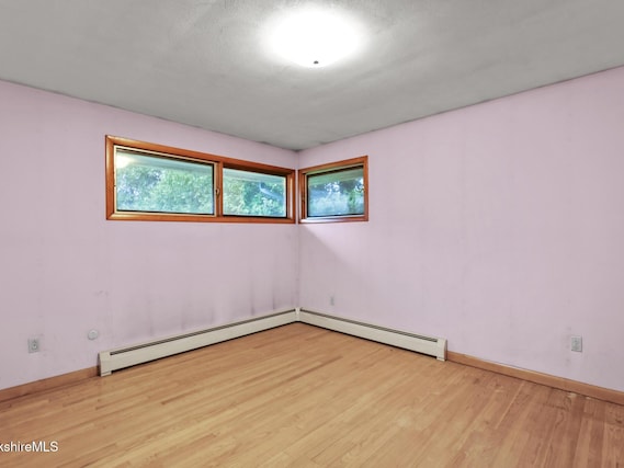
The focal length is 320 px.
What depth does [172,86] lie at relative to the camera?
2.74 metres

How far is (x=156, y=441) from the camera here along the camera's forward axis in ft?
6.71

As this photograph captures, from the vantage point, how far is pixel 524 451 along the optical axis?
72.8 inches

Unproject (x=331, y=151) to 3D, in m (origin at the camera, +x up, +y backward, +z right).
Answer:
(1.13, -4.43, 0.28)

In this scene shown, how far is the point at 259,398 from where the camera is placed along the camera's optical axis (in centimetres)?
255

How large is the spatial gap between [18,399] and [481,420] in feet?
11.5

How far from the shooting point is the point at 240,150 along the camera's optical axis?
4251 millimetres

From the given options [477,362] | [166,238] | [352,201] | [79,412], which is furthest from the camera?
[352,201]

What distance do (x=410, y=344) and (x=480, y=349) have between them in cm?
71

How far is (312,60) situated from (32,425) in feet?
10.4

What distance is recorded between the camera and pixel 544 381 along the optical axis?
2624 millimetres

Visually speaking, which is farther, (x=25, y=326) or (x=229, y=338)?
(x=229, y=338)

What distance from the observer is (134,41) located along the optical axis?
6.86 ft

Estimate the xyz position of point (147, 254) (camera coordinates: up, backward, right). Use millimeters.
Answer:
(-216, -3442, -1708)

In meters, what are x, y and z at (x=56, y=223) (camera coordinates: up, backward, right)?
(0.10, -2.90, -2.21)

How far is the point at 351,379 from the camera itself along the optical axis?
285 cm

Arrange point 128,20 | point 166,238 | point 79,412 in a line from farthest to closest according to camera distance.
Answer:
point 166,238 > point 79,412 > point 128,20

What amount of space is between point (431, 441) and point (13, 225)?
3.50m

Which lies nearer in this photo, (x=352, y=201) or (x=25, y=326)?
(x=25, y=326)

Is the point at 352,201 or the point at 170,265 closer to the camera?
the point at 170,265

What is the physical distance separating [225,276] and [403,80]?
9.62ft

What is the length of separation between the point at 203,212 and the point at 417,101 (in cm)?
268

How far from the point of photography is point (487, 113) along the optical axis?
2978 millimetres
